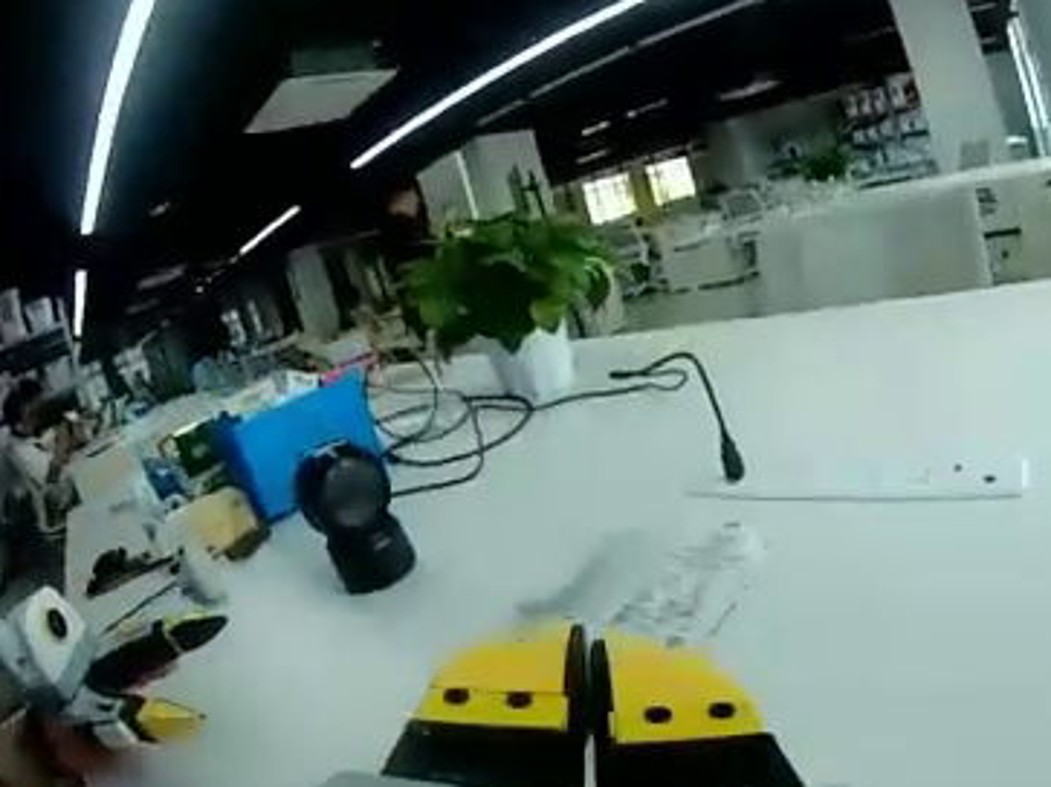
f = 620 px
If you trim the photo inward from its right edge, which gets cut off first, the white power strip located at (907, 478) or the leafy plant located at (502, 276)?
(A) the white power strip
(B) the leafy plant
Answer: A
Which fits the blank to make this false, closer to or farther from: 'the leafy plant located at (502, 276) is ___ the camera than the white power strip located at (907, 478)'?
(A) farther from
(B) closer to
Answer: B
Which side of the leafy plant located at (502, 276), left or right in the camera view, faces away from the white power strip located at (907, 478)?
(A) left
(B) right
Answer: A
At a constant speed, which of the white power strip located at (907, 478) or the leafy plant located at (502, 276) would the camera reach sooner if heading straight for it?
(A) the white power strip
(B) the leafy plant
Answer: A
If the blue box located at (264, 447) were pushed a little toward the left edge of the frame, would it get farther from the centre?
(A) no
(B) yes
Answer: B
